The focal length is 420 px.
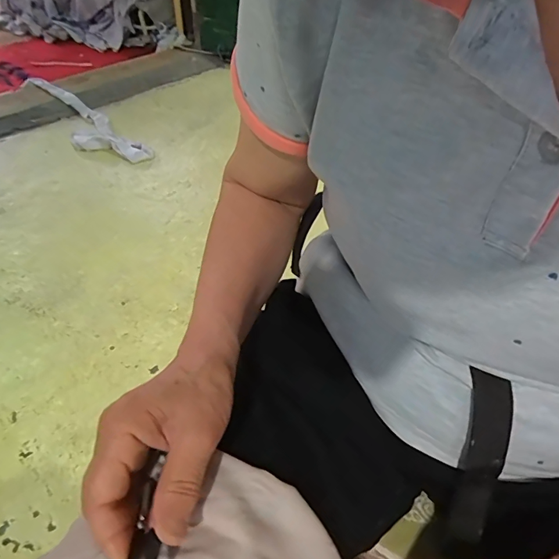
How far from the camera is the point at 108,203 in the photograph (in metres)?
1.239

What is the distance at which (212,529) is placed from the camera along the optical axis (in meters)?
0.247

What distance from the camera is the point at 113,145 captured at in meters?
1.473

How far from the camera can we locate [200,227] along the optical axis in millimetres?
1198

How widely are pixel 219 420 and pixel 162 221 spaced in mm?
1043

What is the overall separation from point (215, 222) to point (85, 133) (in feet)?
4.447

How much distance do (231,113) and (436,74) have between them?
1599mm

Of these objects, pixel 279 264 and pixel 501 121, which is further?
pixel 279 264

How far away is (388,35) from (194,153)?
142.3 centimetres

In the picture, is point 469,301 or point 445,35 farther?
point 469,301

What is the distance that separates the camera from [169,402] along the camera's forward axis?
25.1cm

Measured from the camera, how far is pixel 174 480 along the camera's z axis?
0.235 m

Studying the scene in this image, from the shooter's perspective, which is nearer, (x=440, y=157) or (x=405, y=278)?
(x=440, y=157)

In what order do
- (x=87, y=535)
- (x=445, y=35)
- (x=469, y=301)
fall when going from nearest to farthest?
(x=445, y=35), (x=469, y=301), (x=87, y=535)

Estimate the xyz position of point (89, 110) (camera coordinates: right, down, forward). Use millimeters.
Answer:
(-730, -652, 1617)

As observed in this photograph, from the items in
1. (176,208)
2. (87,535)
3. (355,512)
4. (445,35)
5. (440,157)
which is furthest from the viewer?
(176,208)

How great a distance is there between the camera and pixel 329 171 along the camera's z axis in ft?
0.832

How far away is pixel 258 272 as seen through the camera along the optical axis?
36.1 centimetres

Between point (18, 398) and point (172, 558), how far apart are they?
0.743 m

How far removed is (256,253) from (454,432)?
0.677 ft

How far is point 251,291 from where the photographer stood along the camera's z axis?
348 mm

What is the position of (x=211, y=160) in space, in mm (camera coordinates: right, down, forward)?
(-246, -428, 1512)

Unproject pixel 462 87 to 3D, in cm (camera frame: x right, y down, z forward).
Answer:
(8.2, -8.6, 18.8)
